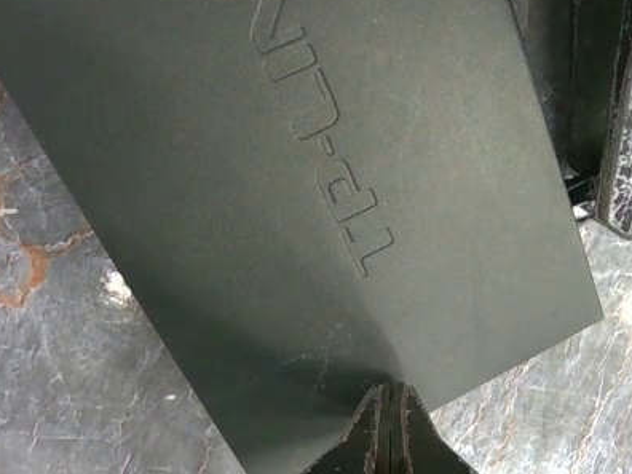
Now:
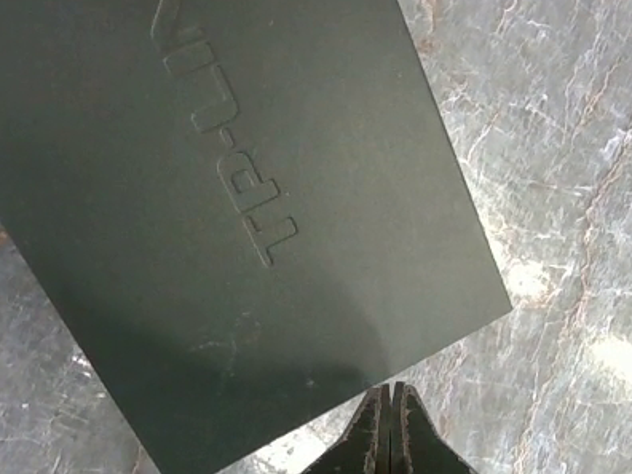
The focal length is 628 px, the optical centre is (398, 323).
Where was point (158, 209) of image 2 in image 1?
[244, 224]
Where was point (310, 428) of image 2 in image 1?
hidden
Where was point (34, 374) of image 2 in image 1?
[106, 376]
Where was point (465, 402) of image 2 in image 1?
[528, 409]
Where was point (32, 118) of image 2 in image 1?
[119, 129]
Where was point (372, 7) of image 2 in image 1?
[477, 9]
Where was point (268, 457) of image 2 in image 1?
hidden
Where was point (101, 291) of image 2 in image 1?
[183, 306]
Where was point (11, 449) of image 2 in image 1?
[84, 447]
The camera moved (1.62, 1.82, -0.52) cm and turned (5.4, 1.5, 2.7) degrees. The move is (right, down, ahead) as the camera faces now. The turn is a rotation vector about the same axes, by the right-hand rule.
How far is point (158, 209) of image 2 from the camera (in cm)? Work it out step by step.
In image 1: (244, 224)
Lens distortion: small
Corrected for the turn = (244, 224) rotated by (-5.4, -1.5, -2.7) degrees = (225, 291)
Parallax in y = 291 - 209 = 82 px
Pixels from centre = 291 - 323 = -32 px
Depth = (focal length * move down - pixels from centre * move ahead) / parallax = (628 * 1.82 - (-32) * (-0.52)) / 82 = (1142.96 - 16.64) / 82 = 1126.32 / 82 = 13.7 cm
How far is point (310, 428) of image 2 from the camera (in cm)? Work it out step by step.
In image 1: hidden, so can't triangulate
Estimated depth ≈ 18.5 cm
